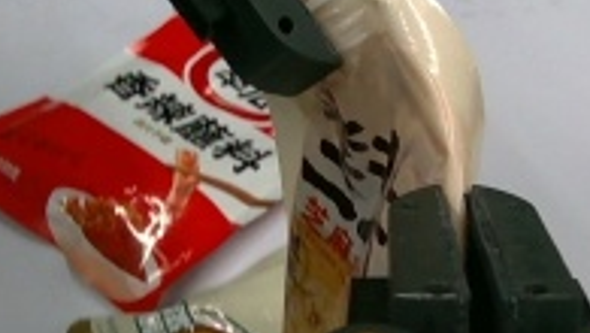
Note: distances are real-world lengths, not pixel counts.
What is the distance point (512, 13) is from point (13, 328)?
35.7 centimetres

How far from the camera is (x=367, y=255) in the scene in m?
0.14

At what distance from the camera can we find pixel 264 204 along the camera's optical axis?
0.33 metres

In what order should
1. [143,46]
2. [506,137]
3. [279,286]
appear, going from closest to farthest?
[279,286]
[506,137]
[143,46]

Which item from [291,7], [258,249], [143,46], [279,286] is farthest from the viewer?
[143,46]

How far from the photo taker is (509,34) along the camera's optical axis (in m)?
0.43

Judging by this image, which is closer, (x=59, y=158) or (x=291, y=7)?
(x=291, y=7)

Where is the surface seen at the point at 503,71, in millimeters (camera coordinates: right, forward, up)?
(133, 405, 61)

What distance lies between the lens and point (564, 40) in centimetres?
42.5

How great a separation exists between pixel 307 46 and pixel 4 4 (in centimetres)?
40.1

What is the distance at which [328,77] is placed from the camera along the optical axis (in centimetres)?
12.2

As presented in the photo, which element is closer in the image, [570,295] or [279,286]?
[570,295]

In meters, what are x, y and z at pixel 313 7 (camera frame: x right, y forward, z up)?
(0.004, 0.125, 0.029)

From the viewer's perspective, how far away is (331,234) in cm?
14.9

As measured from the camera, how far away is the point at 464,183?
3.90 inches

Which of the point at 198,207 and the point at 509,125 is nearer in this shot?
the point at 198,207

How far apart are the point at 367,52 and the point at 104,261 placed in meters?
0.22

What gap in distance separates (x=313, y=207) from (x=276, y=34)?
50 mm

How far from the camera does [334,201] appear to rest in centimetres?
14.3

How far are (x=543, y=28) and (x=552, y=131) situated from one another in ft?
0.34

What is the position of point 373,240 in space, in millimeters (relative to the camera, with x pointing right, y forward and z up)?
(16, 132, -15)

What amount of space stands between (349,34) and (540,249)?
0.06m

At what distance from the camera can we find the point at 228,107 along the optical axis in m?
0.38
